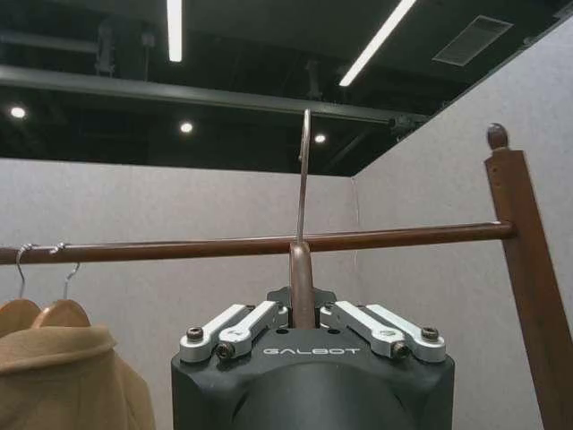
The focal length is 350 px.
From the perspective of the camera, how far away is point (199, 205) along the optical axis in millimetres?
1535

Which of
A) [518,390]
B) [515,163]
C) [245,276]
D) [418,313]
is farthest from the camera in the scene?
[245,276]

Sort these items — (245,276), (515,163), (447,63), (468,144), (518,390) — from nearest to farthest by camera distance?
(515,163)
(518,390)
(468,144)
(245,276)
(447,63)

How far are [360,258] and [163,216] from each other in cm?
102.9

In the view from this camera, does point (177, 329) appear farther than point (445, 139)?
Yes

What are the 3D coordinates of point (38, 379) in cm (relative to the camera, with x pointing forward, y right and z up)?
(36.4, -25.6, -17.0)

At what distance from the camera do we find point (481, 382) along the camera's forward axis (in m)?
1.167

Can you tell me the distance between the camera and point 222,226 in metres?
1.642

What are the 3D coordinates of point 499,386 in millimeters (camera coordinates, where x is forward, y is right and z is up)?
(1106, 690, -539)

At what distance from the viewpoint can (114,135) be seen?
3427 mm

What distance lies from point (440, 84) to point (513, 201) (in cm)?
384.3

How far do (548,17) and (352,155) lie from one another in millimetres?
2014

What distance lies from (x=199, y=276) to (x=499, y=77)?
138.4 cm

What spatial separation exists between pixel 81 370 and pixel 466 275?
3.936 feet

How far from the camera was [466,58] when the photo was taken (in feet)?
11.227

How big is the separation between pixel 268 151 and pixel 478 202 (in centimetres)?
288.3

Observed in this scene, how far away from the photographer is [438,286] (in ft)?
4.412

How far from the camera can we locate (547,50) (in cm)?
99.8

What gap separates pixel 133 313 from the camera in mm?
1391

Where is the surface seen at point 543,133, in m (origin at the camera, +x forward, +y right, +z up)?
(1.005, 0.754, 0.244)

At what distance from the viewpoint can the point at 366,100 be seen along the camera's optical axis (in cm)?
375.7

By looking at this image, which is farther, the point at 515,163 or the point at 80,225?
the point at 80,225

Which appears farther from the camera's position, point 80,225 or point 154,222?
point 154,222
